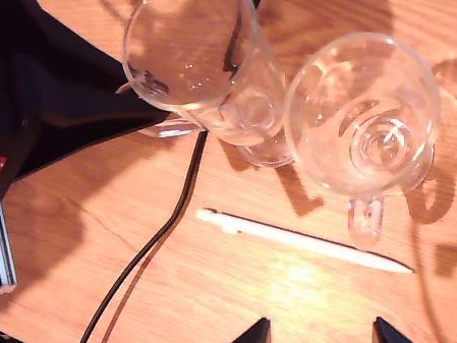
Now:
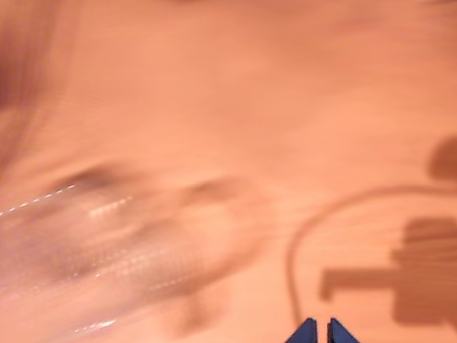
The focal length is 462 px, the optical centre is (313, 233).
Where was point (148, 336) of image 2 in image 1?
[399, 207]
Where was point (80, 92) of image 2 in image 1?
out of view
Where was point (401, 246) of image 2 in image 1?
out of view
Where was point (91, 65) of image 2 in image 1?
out of view
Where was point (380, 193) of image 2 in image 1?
out of view
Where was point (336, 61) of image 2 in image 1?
out of view
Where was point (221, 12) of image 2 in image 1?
out of view
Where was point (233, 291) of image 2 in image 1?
out of view
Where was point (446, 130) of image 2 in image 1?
out of view
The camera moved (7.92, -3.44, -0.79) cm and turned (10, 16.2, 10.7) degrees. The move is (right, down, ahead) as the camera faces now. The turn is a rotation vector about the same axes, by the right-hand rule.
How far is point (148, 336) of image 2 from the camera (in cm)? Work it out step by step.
Match in image 1: (399, 207)
Lens distortion: small
With the camera's turn undone = (399, 207) rotated by (-10, -16.2, -10.7) degrees = (269, 285)
Disparity in x = 269 − 148 = 121 px
Pixels from centre = 269 − 313 = -44 px
Depth = (focal length × move right − pixels from centre × move ahead) / disparity = (462 × 7.92 − (-44) × (-0.79)) / 121 = (3659.04 − 34.76) / 121 = 3624.28 / 121 = 30.0 cm
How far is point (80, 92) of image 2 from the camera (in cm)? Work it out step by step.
Match in image 1: out of view, so can't triangulate
Depth ≈ 32.2 cm
